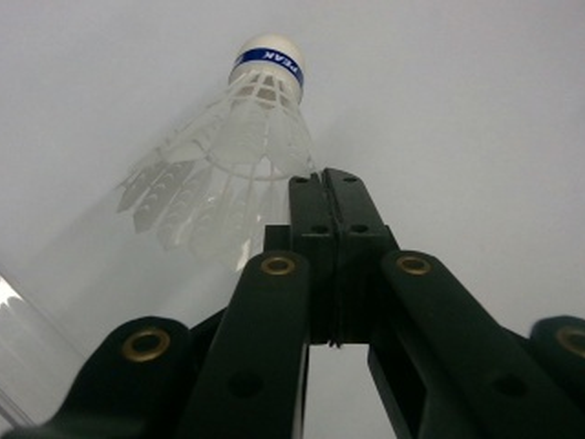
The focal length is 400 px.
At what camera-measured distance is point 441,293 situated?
70 mm

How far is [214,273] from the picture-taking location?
0.649ft

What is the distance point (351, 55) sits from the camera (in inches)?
9.31

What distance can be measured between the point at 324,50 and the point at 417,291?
0.199m

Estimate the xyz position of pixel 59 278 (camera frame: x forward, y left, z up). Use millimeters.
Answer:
(187, 110, -28)

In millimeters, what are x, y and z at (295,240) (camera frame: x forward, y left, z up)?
(87, -1, -5)

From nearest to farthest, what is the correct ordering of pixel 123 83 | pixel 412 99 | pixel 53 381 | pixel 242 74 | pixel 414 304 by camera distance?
pixel 414 304, pixel 242 74, pixel 53 381, pixel 123 83, pixel 412 99

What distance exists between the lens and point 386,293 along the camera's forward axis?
0.246ft

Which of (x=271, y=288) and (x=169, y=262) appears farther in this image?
(x=169, y=262)

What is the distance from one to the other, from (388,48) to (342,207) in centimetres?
18.1

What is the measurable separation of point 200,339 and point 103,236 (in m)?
0.146

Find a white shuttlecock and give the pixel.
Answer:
(229, 154)

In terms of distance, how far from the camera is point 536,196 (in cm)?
23.2

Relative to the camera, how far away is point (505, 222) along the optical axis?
8.89 inches

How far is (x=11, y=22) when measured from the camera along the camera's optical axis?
0.212 meters

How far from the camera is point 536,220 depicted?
0.229 metres

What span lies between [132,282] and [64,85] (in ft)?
0.365

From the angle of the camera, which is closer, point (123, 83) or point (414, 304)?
point (414, 304)
